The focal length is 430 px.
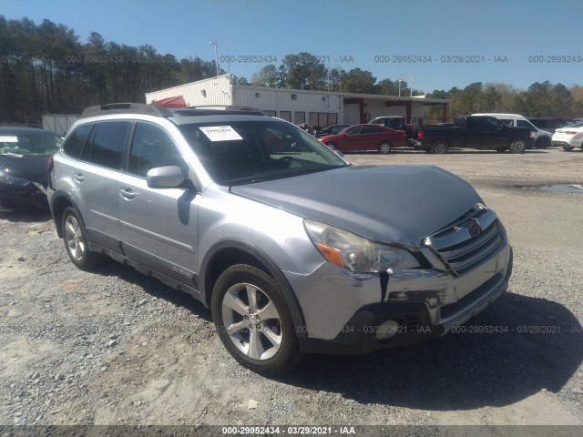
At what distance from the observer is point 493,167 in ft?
50.8

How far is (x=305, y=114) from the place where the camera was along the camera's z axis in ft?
109

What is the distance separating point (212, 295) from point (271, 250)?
78cm

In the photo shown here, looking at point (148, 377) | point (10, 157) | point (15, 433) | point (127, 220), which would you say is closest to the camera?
point (15, 433)

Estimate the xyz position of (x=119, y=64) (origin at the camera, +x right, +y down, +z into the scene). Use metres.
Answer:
(-24.62, -22.14, 61.78)

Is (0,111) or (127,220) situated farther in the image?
(0,111)

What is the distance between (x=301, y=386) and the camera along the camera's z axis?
9.29ft

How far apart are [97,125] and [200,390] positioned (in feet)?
10.5

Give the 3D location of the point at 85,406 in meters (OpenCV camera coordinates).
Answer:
(-1.29, 1.17, 2.69)

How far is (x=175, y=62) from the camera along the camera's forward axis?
74.6 metres

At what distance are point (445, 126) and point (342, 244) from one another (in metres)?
22.8

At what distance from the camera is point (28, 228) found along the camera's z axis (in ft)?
23.8

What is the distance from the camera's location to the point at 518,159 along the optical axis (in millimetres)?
18969

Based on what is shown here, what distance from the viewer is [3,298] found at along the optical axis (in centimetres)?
438

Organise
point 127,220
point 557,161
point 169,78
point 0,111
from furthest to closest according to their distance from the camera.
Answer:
point 169,78, point 0,111, point 557,161, point 127,220

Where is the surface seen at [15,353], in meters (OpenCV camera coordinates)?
(-2.14, 1.05, 3.34)

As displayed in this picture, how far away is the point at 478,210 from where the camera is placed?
10.3 feet

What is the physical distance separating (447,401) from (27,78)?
71.5 meters

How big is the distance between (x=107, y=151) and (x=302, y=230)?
2.75 m

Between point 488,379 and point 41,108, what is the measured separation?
71.3 meters

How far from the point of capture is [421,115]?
45.2 meters

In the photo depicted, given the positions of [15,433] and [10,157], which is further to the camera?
[10,157]

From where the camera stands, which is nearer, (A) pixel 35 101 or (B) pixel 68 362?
(B) pixel 68 362
